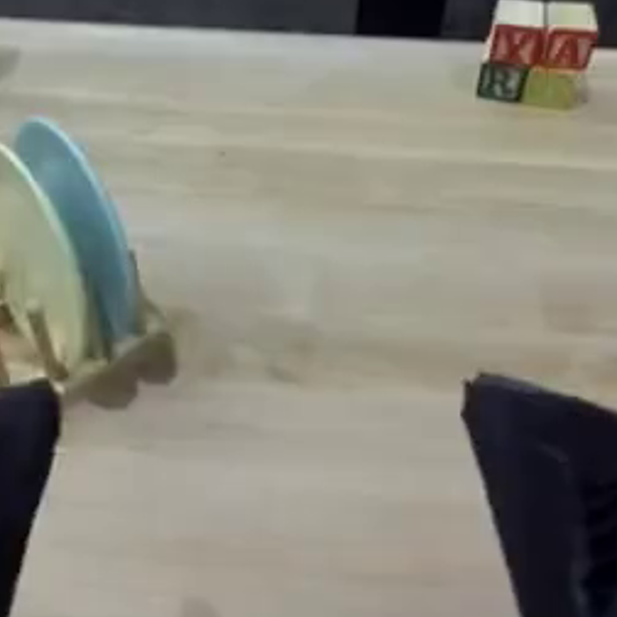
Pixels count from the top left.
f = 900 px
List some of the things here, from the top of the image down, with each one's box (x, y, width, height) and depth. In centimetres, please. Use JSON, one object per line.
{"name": "wooden letter block", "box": [541, 2, 56, 69], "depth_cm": 56.0}
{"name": "wooden letter block", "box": [475, 64, 54, 39], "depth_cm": 59.8}
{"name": "wooden letter block", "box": [522, 66, 63, 44], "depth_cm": 59.5}
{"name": "blue plate", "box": [15, 118, 125, 230], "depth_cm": 40.2}

